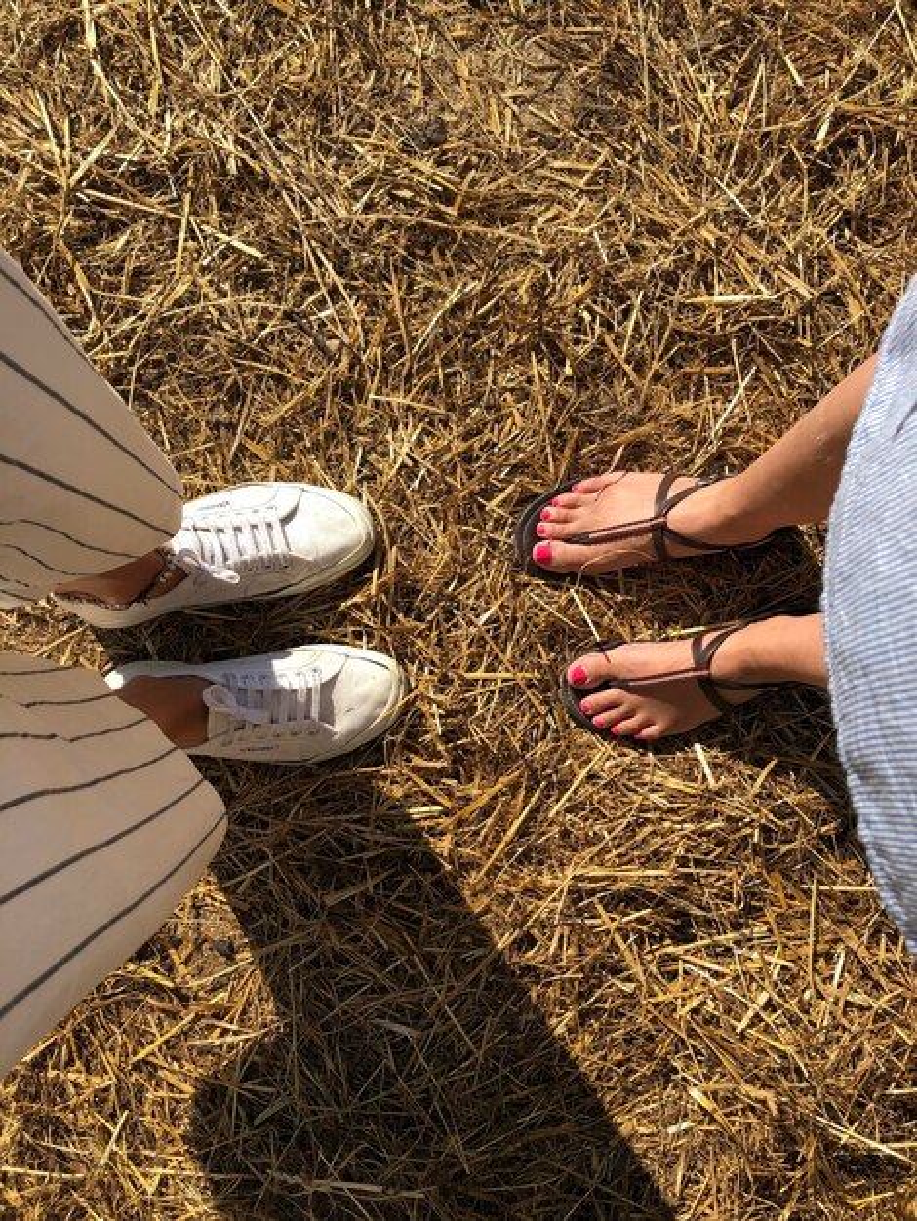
Exceeds 60 mm in width: the person wearing white sneaker at pixel (231, 554)? (Y/N)
=> Y
I'm wondering whether the brown leather sandal at pixel (625, 529) is less wide than 31 mm. (Y/N)
=> N
How long would the person wearing white sneaker at pixel (231, 554) be if I held it up to a ruler in mm? Roughly is fine.
=> Roughly 255 mm at its longest.
How long is the brown leather sandal at pixel (625, 529) in reality in mm? Roughly is fine.
=> Estimated 221 mm.
Give me the range from the camera to the brown leather sandal at pixel (625, 529). Answer in mm. Roughly is fine.
=> I'd estimate 1039 mm.
Please give distance of the brown leather sandal at pixel (625, 529) from the person wearing white sneaker at pixel (231, 554). Answer in mm. Roughly is fine.
=> The distance is about 316 mm.
